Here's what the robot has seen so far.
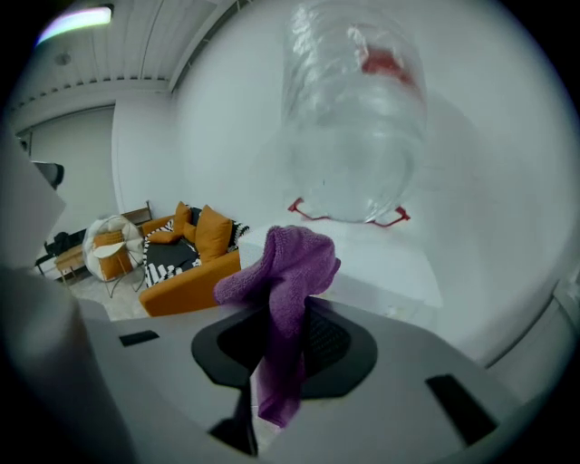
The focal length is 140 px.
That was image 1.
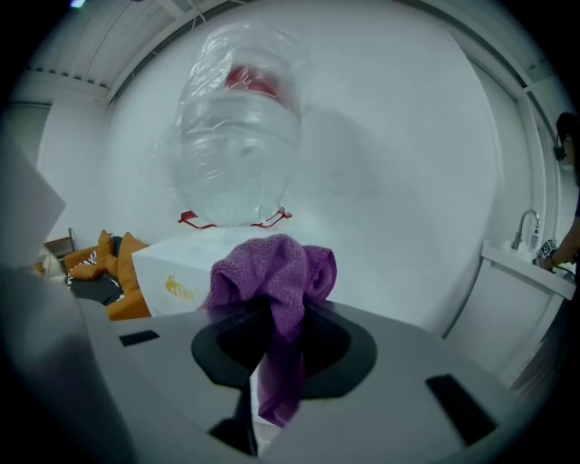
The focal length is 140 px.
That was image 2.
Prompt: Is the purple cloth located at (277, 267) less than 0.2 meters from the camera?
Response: Yes.

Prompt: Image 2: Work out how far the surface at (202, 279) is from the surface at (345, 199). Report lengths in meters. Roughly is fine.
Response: About 0.44 meters.

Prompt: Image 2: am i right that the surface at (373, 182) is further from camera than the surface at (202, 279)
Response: Yes.

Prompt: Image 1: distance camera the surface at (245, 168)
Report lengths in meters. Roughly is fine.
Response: About 0.74 meters.

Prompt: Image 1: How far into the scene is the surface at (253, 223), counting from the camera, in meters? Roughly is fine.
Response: About 0.82 meters.

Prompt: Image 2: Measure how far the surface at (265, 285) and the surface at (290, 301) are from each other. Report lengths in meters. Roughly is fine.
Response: About 0.02 meters.

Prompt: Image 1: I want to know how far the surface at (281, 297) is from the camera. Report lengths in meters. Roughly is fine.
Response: About 0.08 meters.

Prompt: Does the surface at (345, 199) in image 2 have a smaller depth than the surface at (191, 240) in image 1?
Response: Yes.

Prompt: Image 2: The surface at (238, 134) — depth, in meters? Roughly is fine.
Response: About 0.16 meters.

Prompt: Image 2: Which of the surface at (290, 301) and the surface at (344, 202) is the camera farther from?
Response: The surface at (344, 202).

